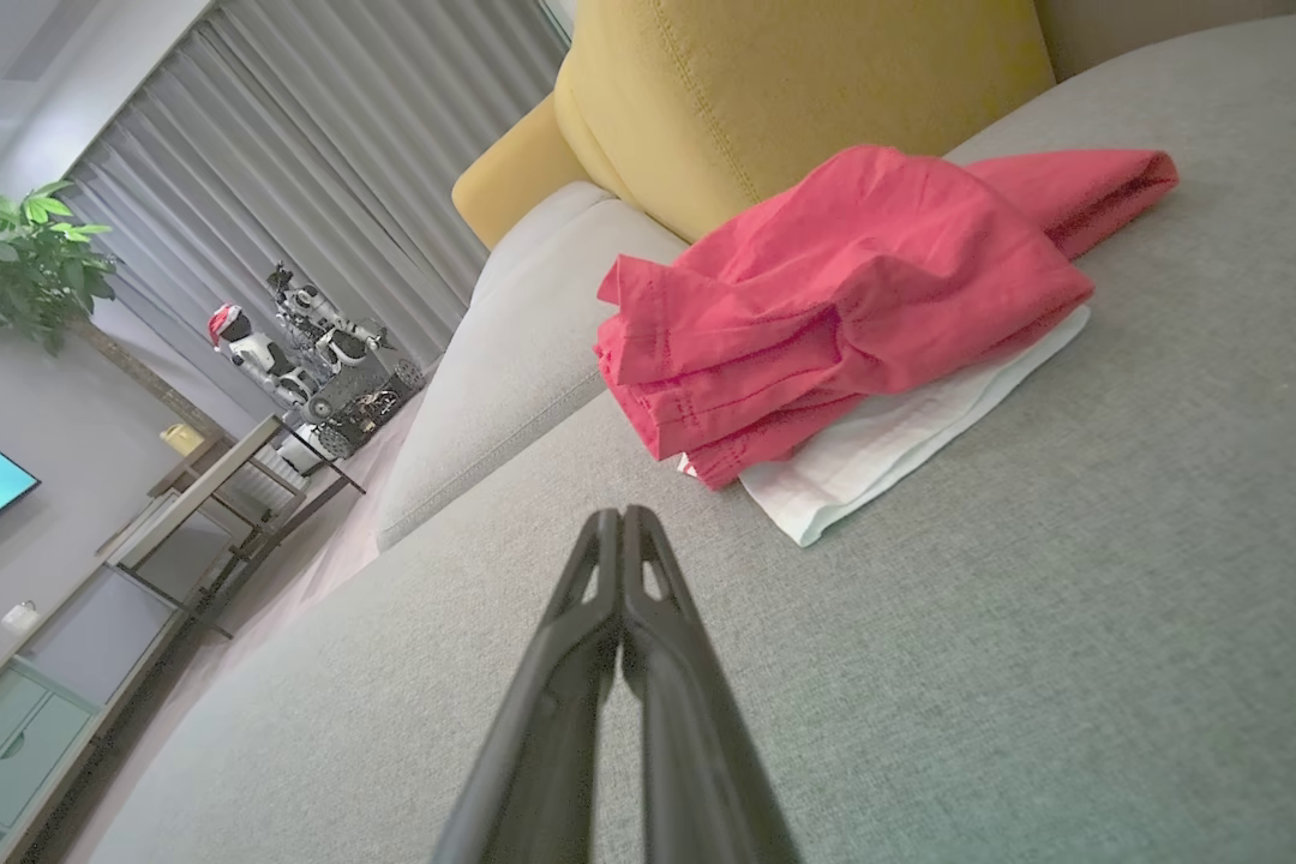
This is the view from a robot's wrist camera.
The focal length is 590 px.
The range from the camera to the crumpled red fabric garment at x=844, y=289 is 0.195 m.
